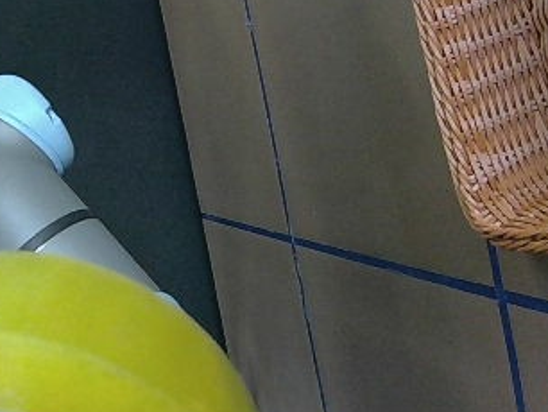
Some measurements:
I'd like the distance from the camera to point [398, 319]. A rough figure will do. 0.81 m
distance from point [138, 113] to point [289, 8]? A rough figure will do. 0.55 m
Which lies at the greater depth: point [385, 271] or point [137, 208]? Point [137, 208]
